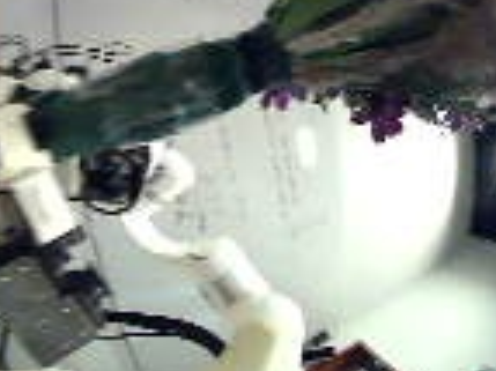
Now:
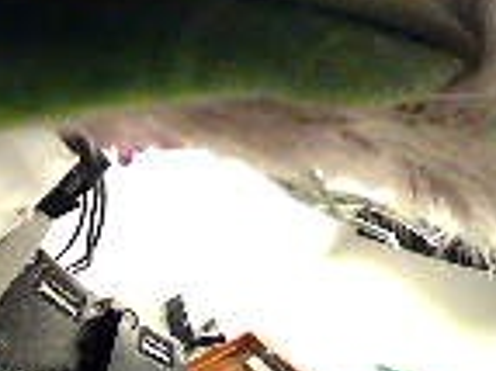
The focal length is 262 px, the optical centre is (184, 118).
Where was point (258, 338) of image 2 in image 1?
[366, 347]
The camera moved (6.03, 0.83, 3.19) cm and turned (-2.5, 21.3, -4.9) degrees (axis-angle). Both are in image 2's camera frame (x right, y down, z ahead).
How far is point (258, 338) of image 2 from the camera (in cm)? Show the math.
In image 1: (366, 347)
Lens distortion: too large to triangulate
Depth by eye ≈ 123.2 cm
